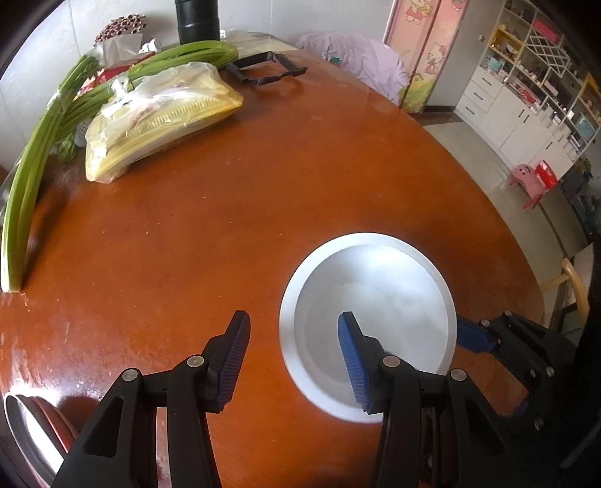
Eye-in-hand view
| the spot at pixel (428, 323) z-depth | 12 cm |
| the spot at pixel (202, 177) distance from viewpoint | 21 cm |
| the spot at pixel (485, 283) distance from lens | 19 cm |
| the spot at pixel (289, 58) camera depth | 39 cm |
